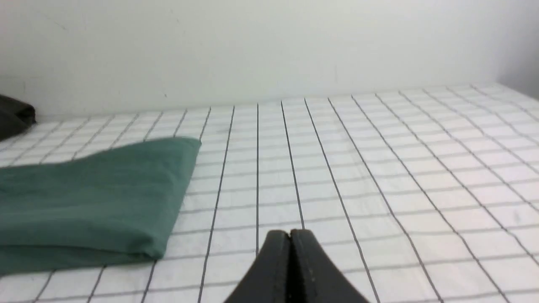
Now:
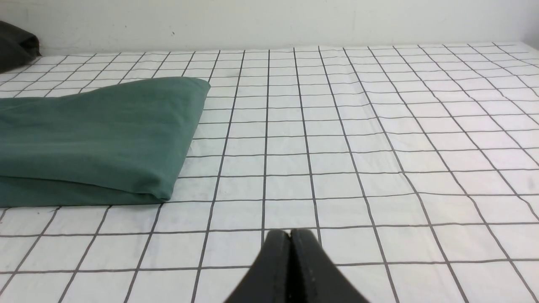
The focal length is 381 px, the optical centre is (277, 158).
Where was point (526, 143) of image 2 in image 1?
[508, 178]
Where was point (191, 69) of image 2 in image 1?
[183, 127]
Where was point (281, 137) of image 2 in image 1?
[272, 187]
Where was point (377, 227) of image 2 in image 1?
[370, 270]
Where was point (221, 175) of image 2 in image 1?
[214, 228]
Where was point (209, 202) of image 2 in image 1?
[203, 256]
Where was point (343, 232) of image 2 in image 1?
hidden
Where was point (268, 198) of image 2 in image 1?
hidden
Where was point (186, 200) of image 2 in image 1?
[179, 256]
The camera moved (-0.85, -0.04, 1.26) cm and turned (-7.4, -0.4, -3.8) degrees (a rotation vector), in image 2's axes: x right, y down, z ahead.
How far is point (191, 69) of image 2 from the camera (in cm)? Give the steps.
Match in image 1: (183, 127)
Lens distortion: small
Corrected for the turn = (183, 127) rotated by (7.4, 0.4, 3.8) degrees = (188, 71)
Disparity in x = 188 - 191 = -3 px, too small to triangulate
Depth by eye ≈ 66.0 cm
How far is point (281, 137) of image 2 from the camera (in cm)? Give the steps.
Match in image 1: (272, 187)
Lens distortion: small
Corrected for the turn = (272, 187) rotated by (7.4, 0.4, 3.8) degrees = (274, 137)
Disparity in x = 274 - 281 = -7 px, too small to triangulate
Depth by eye ≈ 46.3 cm
